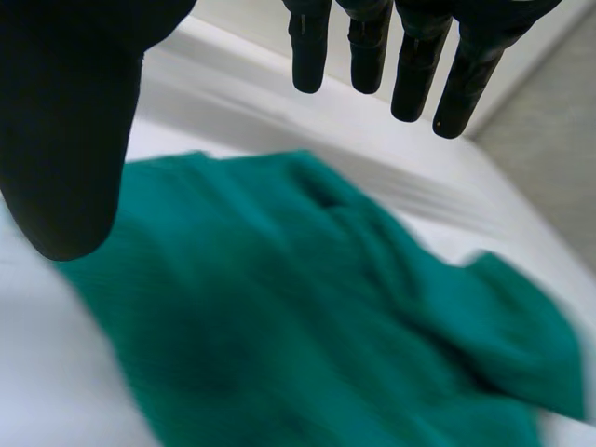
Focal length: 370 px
how far between the surface at x=201, y=388 and the surface at x=243, y=140 About 27.4cm, straight-line.
Tell me the distance from the viewpoint to the surface at x=407, y=126. 72.5cm.
How far away does the surface at x=261, y=153 sit from the point where this was shot? I'd estimate 40.5cm.
Okay, the surface at x=450, y=233 versus the surface at x=581, y=291: which one's closer to the camera? Should be the surface at x=450, y=233.
closest to cam between the surface at x=243, y=140 and the surface at x=452, y=57? Going with the surface at x=243, y=140.
Measure the straight-line distance from the surface at x=452, y=57 to the surface at x=407, y=126. 17.3cm or so.
